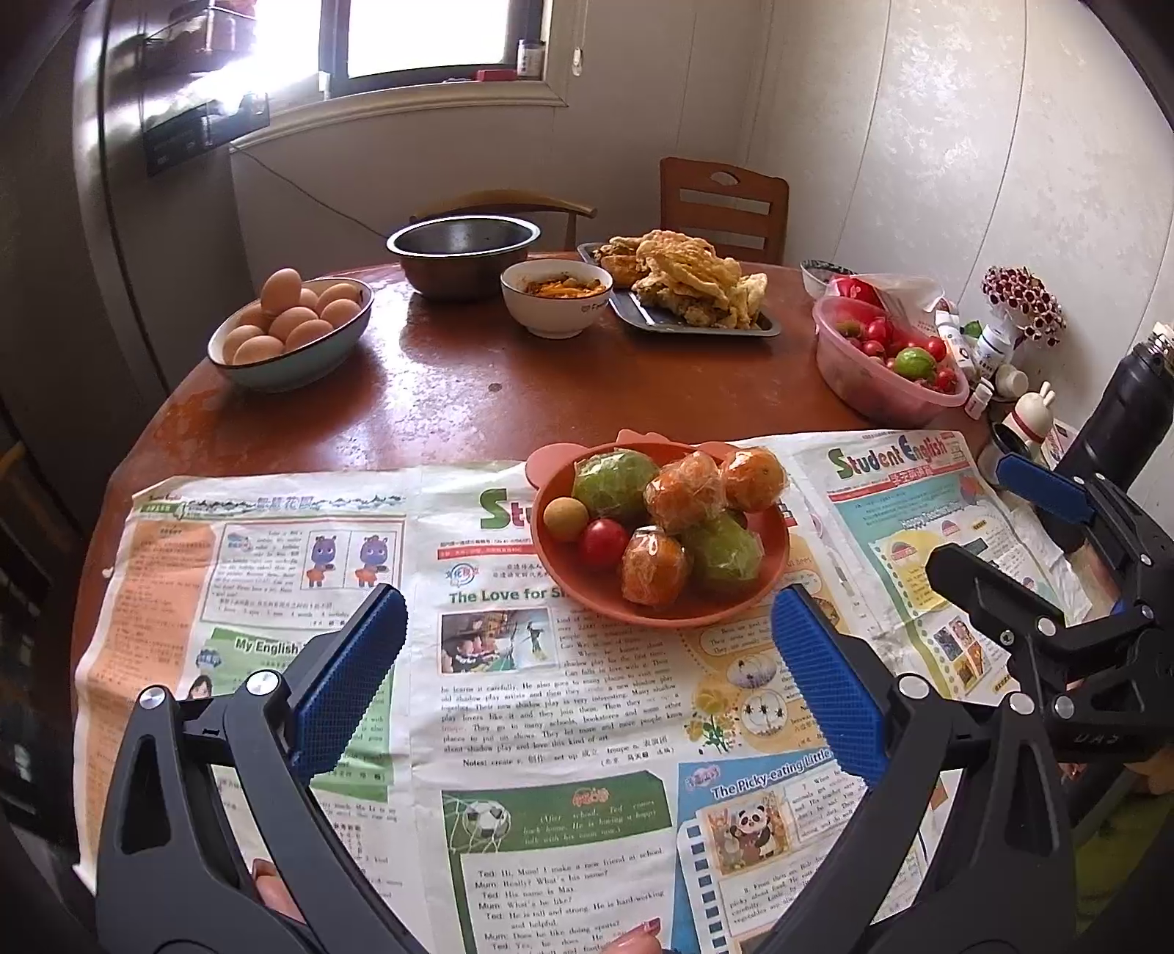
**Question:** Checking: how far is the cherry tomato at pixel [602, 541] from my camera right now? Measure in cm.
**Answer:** 24.5 cm, roughly.

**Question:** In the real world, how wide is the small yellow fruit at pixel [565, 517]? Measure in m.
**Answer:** Close to 0.025 m.

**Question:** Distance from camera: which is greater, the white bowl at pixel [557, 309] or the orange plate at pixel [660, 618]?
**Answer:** the white bowl

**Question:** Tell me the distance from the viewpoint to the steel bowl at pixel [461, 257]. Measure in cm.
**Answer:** Looks like 42.8 cm.

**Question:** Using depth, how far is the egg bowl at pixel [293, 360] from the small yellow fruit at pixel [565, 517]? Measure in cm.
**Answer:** The distance is about 27.5 cm.

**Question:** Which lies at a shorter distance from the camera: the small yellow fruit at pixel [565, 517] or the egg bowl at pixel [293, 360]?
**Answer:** Looks like the small yellow fruit.

